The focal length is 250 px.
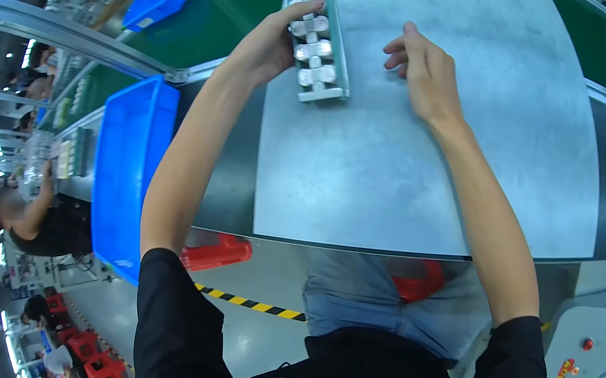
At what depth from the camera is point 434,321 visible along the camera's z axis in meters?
0.422

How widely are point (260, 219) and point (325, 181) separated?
11.0cm

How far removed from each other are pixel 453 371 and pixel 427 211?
47.7 centimetres

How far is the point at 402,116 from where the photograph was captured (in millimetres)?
298

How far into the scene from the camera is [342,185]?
0.323 meters

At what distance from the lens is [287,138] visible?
35.4 cm

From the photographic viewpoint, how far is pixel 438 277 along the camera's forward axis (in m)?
0.705

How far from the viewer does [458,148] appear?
23.0 cm

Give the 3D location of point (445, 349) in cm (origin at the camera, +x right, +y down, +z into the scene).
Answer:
(30.2, 34.6, 39.4)

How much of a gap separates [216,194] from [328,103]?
24.1 centimetres

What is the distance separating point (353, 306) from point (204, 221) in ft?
1.095

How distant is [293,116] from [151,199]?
0.222 metres

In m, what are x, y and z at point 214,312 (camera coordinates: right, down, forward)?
(-0.127, 0.172, 0.307)

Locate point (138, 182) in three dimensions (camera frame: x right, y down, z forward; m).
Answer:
(-0.322, -0.015, 0.413)

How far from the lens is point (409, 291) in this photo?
57.1cm

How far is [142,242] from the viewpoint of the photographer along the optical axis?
0.871 feet

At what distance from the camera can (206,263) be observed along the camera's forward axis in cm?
107.5
